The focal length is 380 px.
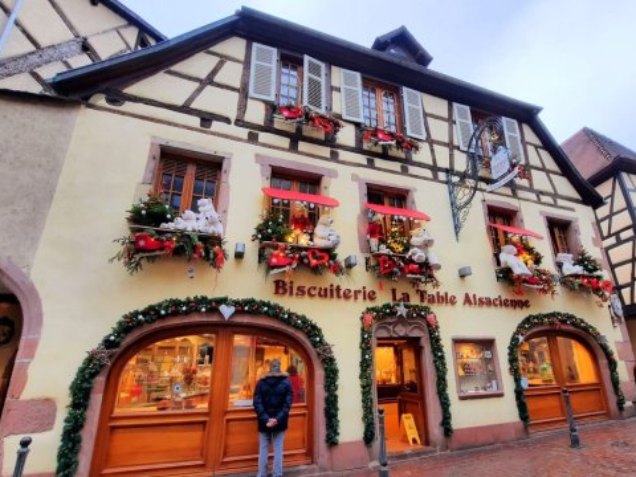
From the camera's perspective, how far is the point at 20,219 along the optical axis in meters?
5.86

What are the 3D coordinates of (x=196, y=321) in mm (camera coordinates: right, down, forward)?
(-1827, 1271, 6037)

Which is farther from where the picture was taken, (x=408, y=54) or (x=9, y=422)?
(x=408, y=54)

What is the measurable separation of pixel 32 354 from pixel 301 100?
21.2 feet

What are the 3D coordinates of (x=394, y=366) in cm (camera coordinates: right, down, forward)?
(186, 306, 896)

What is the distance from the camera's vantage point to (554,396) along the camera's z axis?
7.97 m

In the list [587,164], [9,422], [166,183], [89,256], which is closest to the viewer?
[9,422]

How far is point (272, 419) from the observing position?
533 cm

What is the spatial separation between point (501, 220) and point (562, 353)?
3469mm

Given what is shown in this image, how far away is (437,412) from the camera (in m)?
6.80

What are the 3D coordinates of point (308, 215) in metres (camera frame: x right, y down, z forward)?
(-0.16, -0.46, 7.56)

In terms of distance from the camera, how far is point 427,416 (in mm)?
6872

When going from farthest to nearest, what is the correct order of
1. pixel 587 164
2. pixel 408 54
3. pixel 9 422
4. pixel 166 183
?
pixel 587 164
pixel 408 54
pixel 166 183
pixel 9 422

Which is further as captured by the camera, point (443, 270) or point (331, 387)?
point (443, 270)

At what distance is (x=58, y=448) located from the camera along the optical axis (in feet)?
16.7

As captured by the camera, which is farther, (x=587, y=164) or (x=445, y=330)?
(x=587, y=164)

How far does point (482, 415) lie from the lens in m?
7.05

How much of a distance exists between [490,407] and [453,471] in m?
2.12

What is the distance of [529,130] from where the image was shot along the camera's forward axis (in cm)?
1094

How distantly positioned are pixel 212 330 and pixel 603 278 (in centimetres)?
936

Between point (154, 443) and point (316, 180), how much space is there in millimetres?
5180

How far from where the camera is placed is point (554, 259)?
926 cm

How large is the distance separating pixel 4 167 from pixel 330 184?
16.8 feet
